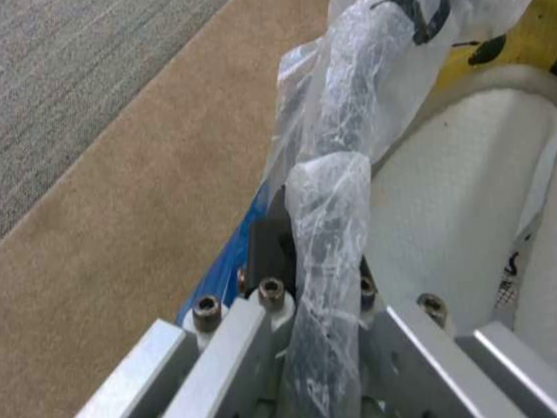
| the spot at 31,304 z-depth | 38.8 centimetres |
| the spot at 134,237 z-depth | 45.2 centimetres |
| the spot at 158,109 z-depth | 56.2 centimetres |
| the spot at 176,221 z-depth | 47.6 centimetres |
| the spot at 293,28 z-depth | 75.1 centimetres |
| the spot at 256,131 z-depth | 58.8 centimetres |
| the spot at 45,28 range from camera | 59.8 centimetres |
| distance the spot at 158,109 to the spot at 45,28 | 26.8 centimetres |
